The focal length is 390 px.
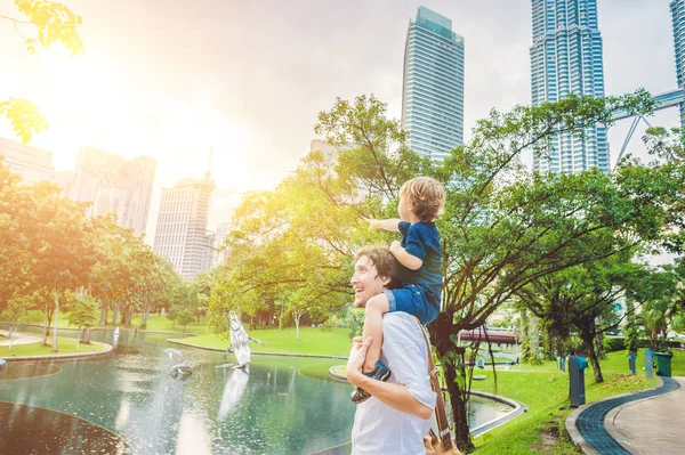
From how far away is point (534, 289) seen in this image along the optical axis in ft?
49.0

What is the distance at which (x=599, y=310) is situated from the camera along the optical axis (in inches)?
662

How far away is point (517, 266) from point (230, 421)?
10.9 metres

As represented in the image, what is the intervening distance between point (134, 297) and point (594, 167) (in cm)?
5085

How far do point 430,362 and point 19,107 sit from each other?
407cm

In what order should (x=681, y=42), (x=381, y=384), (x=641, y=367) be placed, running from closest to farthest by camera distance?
1. (x=381, y=384)
2. (x=641, y=367)
3. (x=681, y=42)

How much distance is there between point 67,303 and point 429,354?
32.6 metres

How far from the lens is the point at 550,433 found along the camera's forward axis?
798cm

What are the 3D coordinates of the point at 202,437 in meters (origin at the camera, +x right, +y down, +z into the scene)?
(-4.20, 6.30, 11.80)

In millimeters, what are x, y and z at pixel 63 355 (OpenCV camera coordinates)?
(-16908, 7745, 23828)

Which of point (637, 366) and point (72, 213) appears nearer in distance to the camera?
point (637, 366)

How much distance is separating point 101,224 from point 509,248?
102 ft

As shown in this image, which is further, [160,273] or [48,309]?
[160,273]

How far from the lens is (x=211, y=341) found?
39.9 m

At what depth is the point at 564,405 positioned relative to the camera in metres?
11.1

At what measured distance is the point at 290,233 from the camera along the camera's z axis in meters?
8.82

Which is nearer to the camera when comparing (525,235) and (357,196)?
(525,235)

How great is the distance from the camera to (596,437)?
7.02 meters

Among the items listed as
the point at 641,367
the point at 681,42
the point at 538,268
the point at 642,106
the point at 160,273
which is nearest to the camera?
the point at 642,106

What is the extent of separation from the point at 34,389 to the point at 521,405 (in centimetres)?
1971

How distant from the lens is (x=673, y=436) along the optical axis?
7.23 meters

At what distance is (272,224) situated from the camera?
31.9 feet

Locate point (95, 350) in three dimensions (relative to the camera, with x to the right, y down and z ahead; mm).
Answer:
(-16906, 8433, 26906)
